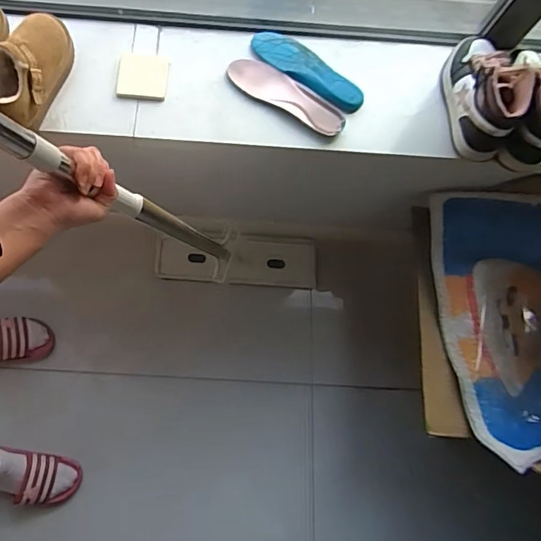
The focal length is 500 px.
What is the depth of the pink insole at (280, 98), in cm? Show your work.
Edges: (228, 65), (343, 128)
True size ≈ 23.6 cm
Size in pixels = √((343 - 228)² + (128 - 65)²) = 131 px
Distance = focal length × true size / size in pixels = 500 × 23.6 / 131 = 90.1 cm
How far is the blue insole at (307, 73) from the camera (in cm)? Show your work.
Edges: (254, 35), (363, 103)
True size ≈ 23.8 cm
Size in pixels = √((363 - 254)² + (103 - 35)²) = 128 px
Distance = focal length × true size / size in pixels = 500 × 23.8 / 128 = 93.0 cm
